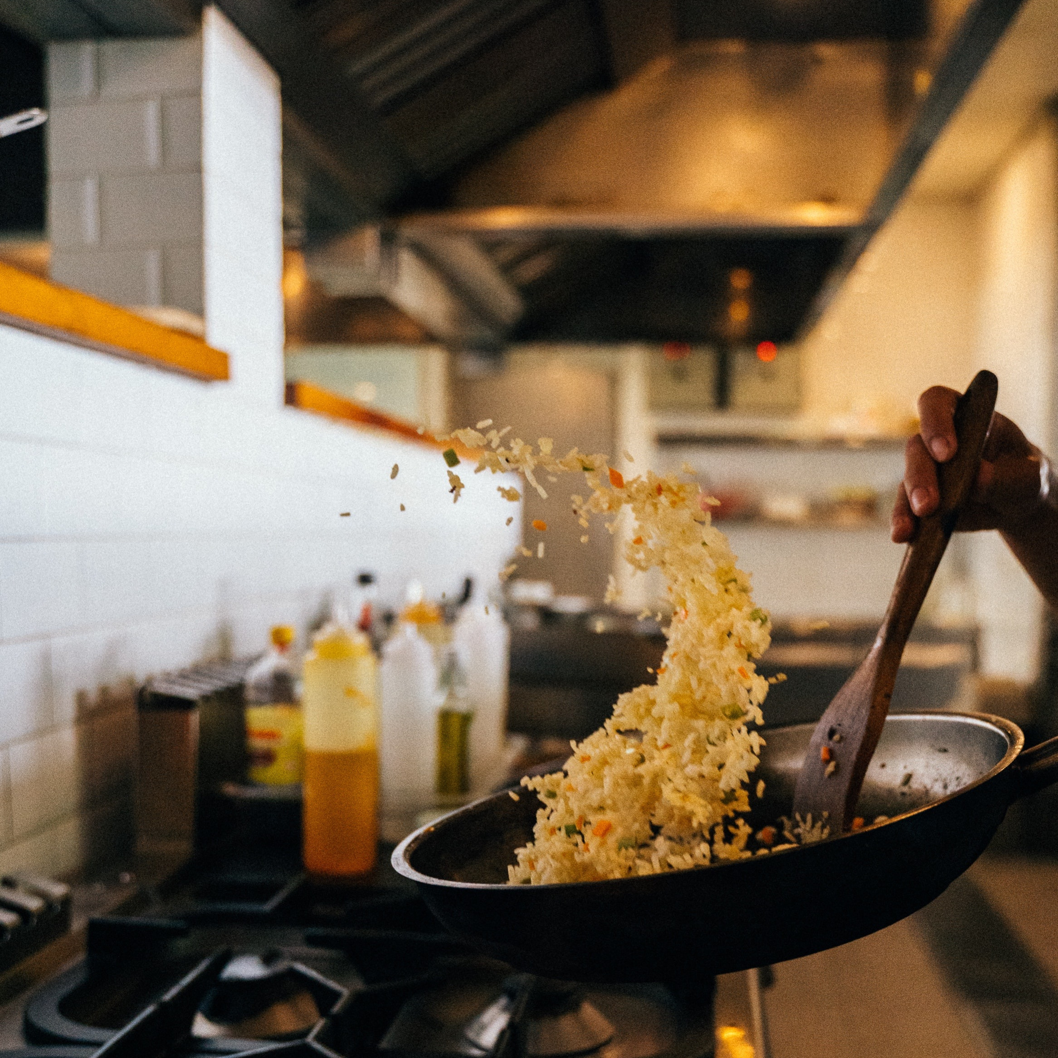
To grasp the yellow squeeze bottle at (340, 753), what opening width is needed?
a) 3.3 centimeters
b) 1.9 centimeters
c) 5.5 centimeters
c
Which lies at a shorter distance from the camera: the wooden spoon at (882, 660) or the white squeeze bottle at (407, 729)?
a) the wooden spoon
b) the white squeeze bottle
a
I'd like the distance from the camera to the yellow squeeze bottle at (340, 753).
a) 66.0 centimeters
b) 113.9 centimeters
b
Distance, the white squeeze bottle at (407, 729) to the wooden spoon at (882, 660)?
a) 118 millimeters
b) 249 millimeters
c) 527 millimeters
c
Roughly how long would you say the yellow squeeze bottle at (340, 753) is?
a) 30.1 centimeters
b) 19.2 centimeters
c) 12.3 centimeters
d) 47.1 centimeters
b
